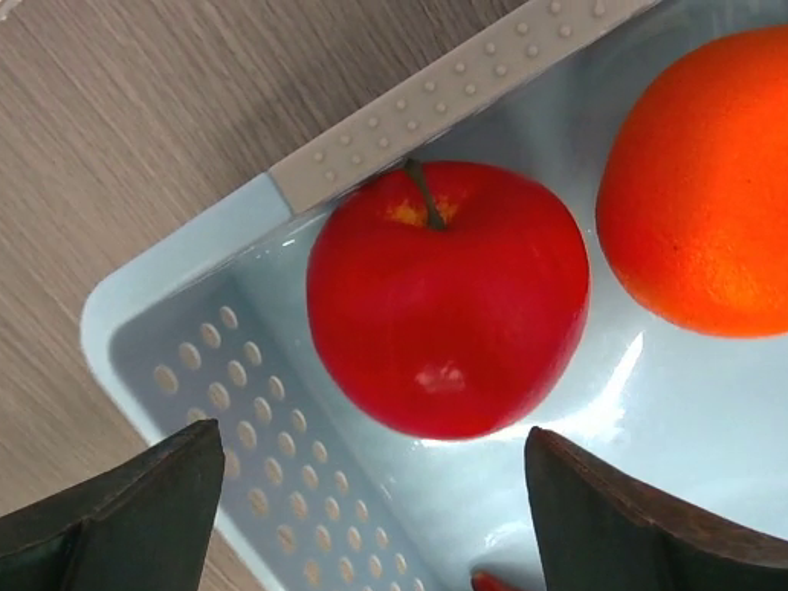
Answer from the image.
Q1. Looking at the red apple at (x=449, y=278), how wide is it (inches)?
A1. To grasp the red apple at (x=449, y=278), the gripper must open about 3 inches.

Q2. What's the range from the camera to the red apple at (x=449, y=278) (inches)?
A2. The red apple at (x=449, y=278) is at a depth of 6 inches.

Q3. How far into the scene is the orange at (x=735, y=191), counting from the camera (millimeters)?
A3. From the lens, the orange at (x=735, y=191) is about 138 millimeters away.

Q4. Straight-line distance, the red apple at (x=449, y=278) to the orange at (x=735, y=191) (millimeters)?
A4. Measured point to point, the red apple at (x=449, y=278) and the orange at (x=735, y=191) are 69 millimeters apart.

